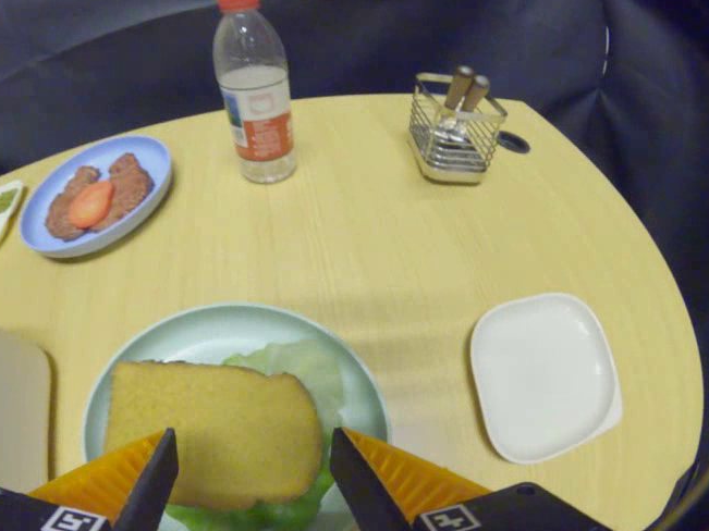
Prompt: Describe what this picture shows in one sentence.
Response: A gripper reaches over a light wooden table holding a large slice of bread on lettuce, a dish of brown food, a bottle, a wire basket and an empty white dish.

Prompt: Give the depth of the pale green plate seen at [204, 328] relative to the camera.
Response: 9.3 inches.

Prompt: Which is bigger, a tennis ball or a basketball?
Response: A basketball

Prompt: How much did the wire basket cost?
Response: The photo doesn't show what the basket cost, so I can't tell.

Prompt: what depth is the spot at pixel [477, 94] at
Response: 9.6 inches.

Prompt: Find which of the leafy greens seen at [302, 371] and the spot at pixel [84, 207] lies farther from the camera.
Response: The spot at pixel [84, 207].

Prompt: Which is farther away in this picture, the white square tray seen at [544, 377] or the blue plate seen at [144, 159]?
Response: The blue plate.

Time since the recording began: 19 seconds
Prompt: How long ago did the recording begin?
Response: 19 seconds ago

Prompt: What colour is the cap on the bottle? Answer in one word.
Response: Red

